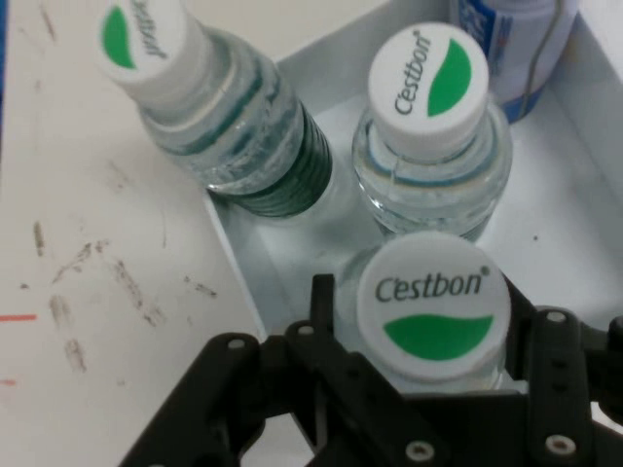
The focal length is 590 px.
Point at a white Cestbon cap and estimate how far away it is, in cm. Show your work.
Location: (429, 72)
Edges: (420, 158), (435, 23)
Apparent size = √((435 - 420)² + (158 - 23)²) = 136 px
Real size ≈ 3.8 cm
Depth = focal length · real size / apparent size = 590 · 3.8 / 136 = 16.5 cm
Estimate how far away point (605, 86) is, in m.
0.276
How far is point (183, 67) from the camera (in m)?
0.181
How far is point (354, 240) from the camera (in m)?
0.349
